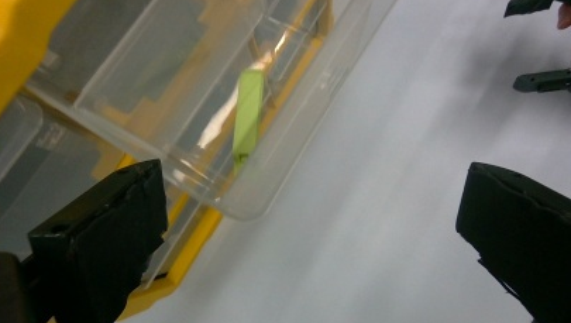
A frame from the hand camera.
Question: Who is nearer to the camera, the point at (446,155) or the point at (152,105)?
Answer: the point at (152,105)

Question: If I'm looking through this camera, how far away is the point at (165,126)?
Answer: ~20.0 cm

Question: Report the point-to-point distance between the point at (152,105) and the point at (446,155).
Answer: ~34.2 cm

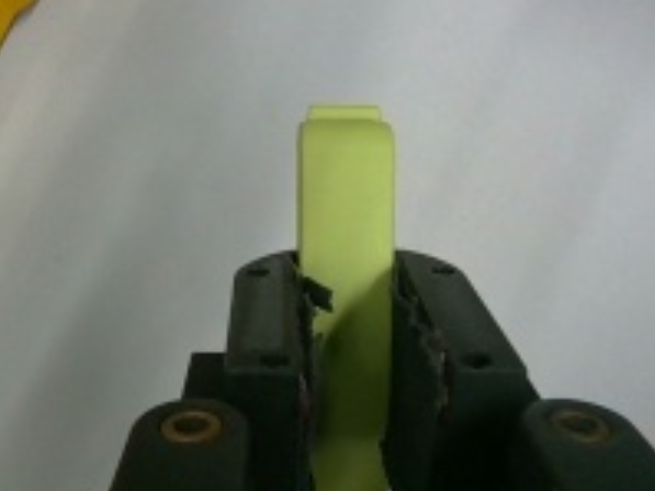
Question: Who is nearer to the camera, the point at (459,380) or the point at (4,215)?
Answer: the point at (459,380)

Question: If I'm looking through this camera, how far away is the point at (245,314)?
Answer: ~8.3 cm

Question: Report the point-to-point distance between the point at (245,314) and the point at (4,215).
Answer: ~21.3 cm

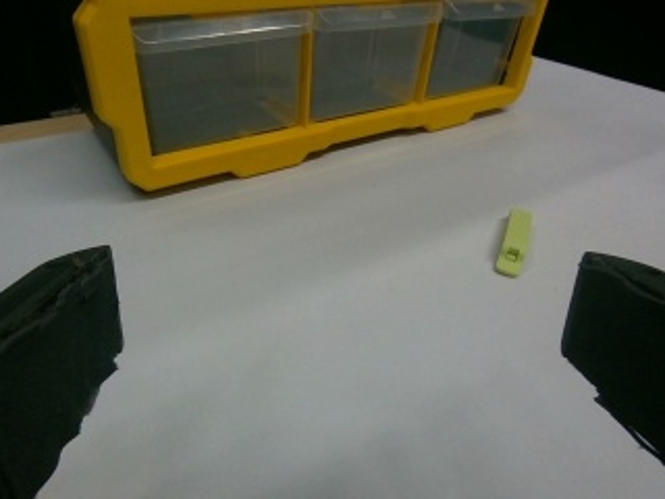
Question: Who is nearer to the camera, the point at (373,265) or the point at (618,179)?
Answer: the point at (373,265)

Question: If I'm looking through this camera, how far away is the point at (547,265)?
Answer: ~27.2 cm

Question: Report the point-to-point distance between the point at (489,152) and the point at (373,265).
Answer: ~19.6 cm

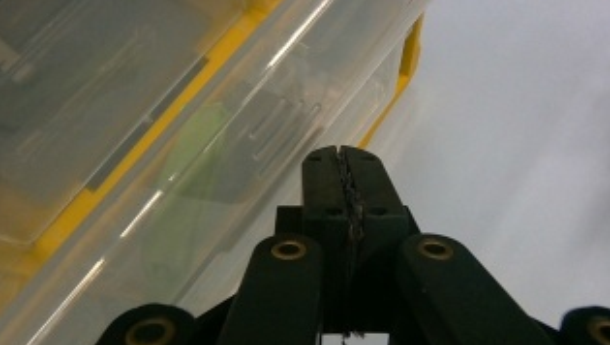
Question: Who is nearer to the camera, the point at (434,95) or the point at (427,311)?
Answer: the point at (427,311)

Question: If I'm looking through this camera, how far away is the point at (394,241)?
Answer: ~8.3 cm

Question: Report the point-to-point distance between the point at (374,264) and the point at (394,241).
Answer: ~0.6 cm

